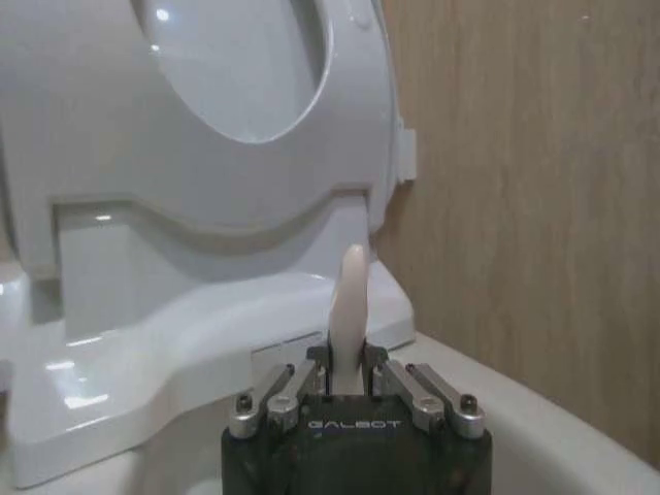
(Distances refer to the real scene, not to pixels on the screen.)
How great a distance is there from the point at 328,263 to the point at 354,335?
0.22 meters

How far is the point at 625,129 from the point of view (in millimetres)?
451

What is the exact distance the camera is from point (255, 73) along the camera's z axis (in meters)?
0.39

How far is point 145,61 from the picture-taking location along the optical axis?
0.27m

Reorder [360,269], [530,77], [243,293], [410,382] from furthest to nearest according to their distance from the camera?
1. [530,77]
2. [243,293]
3. [360,269]
4. [410,382]

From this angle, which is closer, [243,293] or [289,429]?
[289,429]

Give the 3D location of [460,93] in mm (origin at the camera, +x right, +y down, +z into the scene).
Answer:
(256, -236, 660)

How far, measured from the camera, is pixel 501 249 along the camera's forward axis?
0.61 m

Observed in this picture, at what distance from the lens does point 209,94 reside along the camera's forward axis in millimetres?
363

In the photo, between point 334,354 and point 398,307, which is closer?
point 334,354

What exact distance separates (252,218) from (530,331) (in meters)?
0.50

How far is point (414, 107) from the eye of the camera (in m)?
0.76

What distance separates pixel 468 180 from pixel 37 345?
0.66m

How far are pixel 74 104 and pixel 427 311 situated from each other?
673mm

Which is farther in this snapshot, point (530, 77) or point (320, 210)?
point (530, 77)

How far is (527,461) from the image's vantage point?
8.63 inches

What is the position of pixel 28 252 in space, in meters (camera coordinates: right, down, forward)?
(-0.227, 0.001, 0.249)

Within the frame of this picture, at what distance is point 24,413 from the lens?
0.702 ft

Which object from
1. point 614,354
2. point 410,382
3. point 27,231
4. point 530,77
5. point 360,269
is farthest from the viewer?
point 530,77

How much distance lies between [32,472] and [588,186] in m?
0.66

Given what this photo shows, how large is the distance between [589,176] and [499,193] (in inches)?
5.43

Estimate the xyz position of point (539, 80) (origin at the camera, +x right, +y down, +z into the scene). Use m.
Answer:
(0.338, -0.208, 0.537)

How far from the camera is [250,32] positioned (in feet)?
1.32
